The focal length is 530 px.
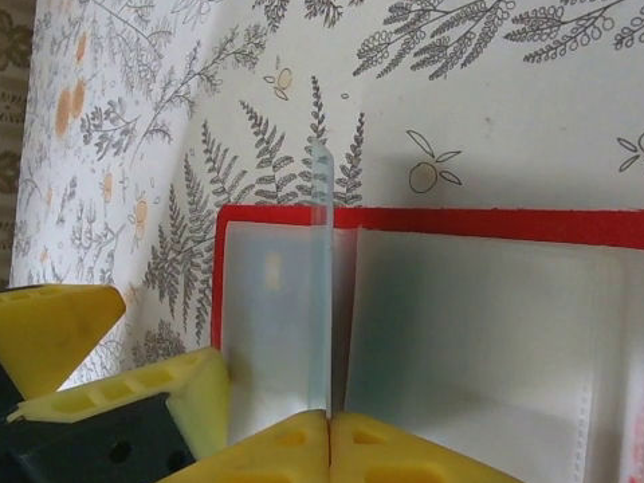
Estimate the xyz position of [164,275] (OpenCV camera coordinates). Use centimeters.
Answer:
(-7.3, 1.6, 24.2)

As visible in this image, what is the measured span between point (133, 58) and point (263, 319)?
0.667 ft

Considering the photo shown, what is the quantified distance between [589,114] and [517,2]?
0.033m

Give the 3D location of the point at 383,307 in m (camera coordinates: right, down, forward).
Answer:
(0.015, 0.017, 0.130)

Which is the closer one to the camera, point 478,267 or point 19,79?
point 478,267

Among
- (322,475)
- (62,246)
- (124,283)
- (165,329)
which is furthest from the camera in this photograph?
(62,246)

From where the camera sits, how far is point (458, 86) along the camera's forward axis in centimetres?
12.5

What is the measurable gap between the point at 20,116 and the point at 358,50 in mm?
561

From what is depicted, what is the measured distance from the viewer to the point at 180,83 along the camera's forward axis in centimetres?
24.4

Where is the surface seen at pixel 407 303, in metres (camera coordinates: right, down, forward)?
(0.020, 0.015, 0.125)

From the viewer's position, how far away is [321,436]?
0.080 m

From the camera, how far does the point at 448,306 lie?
116 mm

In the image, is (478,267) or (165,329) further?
(165,329)

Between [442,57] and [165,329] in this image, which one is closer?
[442,57]

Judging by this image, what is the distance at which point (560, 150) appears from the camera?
0.105 metres

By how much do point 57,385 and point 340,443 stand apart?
0.674 ft

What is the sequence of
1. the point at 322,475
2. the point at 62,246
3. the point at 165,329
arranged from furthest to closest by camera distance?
the point at 62,246 > the point at 165,329 > the point at 322,475

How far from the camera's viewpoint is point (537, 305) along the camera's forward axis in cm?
10.0

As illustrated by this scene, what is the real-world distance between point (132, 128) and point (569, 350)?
0.844ft

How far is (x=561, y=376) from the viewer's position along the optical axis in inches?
3.78

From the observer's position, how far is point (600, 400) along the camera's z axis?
91 millimetres

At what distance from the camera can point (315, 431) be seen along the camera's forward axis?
0.082m

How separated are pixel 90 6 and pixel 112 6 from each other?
52 millimetres
